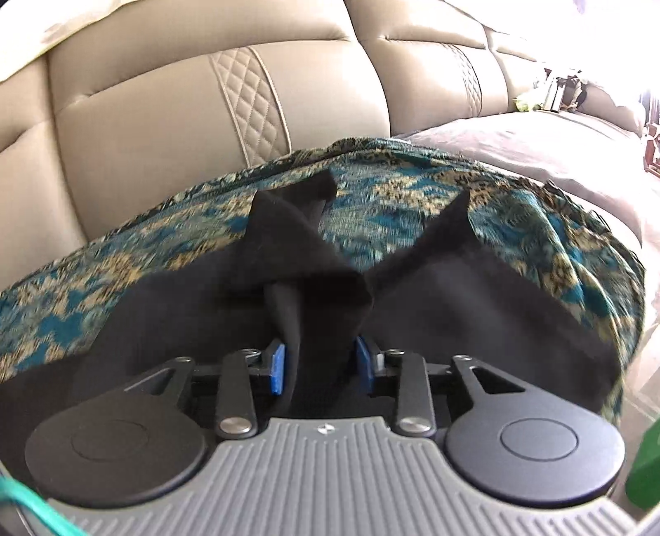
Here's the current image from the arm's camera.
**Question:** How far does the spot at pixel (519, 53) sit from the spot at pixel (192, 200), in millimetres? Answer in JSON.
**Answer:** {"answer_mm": 1493}

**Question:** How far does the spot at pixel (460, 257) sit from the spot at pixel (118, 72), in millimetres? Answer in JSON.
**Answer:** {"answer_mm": 559}

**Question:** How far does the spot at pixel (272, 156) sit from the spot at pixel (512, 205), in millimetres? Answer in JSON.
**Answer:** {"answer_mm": 372}

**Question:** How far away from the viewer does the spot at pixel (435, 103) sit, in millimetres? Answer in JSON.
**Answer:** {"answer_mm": 678}

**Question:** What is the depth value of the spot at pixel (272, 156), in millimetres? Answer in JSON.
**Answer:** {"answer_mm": 486}

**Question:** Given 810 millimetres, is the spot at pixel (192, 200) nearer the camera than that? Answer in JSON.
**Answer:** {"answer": true}

